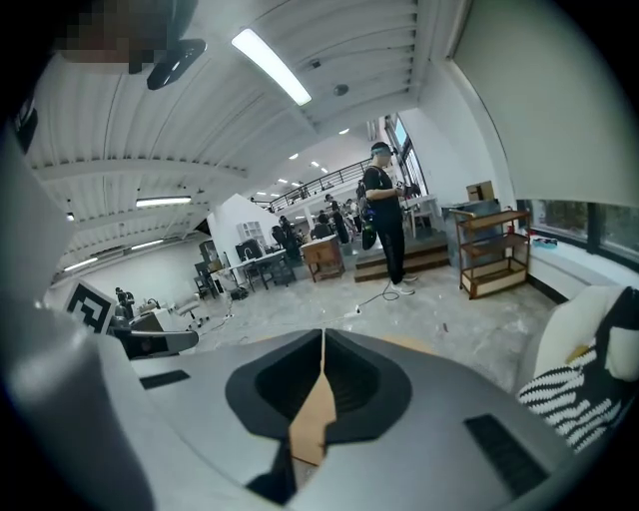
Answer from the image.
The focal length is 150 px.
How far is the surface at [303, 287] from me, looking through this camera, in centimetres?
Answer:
279.0 cm.
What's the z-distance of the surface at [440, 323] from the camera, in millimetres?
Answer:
941 mm.
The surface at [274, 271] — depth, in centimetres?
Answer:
It's about 356.8 cm away.
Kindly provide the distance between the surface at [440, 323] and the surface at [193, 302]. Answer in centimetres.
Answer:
Around 372.8 cm.
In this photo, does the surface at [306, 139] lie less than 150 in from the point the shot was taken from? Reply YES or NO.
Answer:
YES.
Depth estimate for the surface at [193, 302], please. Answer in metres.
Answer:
Depth: 2.328 m.
